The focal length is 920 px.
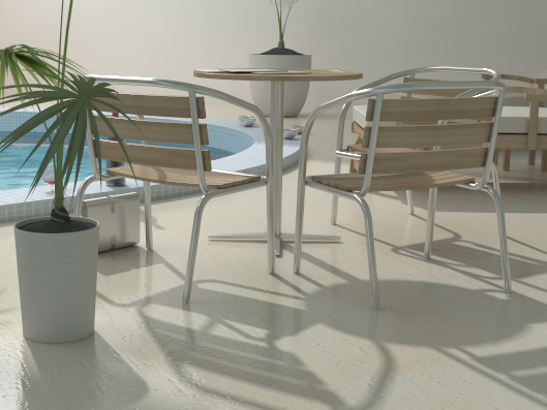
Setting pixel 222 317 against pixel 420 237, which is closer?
pixel 222 317

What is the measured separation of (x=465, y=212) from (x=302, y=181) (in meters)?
1.59

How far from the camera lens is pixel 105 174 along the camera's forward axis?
3404 millimetres

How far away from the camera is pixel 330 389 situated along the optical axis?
91.9 inches

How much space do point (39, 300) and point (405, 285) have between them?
4.42 ft

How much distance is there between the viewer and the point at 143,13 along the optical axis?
36.2ft

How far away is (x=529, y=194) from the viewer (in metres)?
5.21

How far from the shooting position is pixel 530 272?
354 cm

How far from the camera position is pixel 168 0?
10887 millimetres

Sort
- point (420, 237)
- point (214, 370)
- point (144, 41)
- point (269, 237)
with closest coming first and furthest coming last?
point (214, 370) < point (269, 237) < point (420, 237) < point (144, 41)

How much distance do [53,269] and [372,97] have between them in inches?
315

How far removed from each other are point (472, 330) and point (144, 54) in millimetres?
8857

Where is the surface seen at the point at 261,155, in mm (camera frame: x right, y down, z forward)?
(-83, -326, 6011)

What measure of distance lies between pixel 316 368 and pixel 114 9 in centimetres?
937

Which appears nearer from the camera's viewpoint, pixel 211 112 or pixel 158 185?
pixel 158 185

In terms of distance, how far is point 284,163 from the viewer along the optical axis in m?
5.94

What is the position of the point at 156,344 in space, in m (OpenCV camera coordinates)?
(-0.33, 0.40, 2.62)

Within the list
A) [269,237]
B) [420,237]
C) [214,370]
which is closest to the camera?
[214,370]

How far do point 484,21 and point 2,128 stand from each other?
509 cm

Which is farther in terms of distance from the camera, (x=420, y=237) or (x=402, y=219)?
(x=402, y=219)

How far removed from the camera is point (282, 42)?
951 cm

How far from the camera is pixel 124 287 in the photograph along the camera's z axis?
3.18 metres

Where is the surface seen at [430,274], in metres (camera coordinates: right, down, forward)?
(0.58, 0.26, 3.47)
